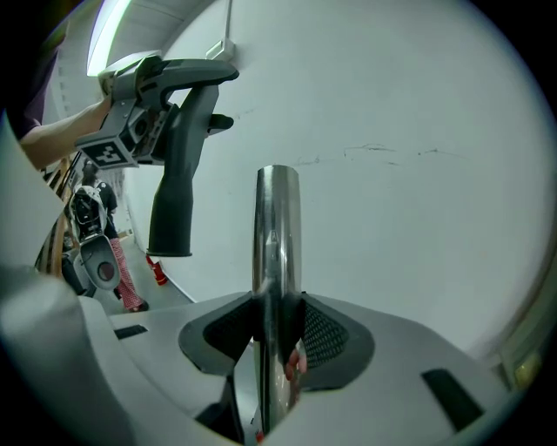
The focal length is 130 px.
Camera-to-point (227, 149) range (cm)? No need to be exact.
Roughly 32 centimeters from the viewpoint.
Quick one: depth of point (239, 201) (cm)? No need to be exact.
Its depth is about 35 centimeters.
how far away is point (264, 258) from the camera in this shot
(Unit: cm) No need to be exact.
That's 9 centimeters.
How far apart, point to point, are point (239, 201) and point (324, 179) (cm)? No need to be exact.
Straight line: 22 centimeters.
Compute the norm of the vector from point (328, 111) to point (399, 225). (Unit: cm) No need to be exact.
It comes to 25 centimeters.
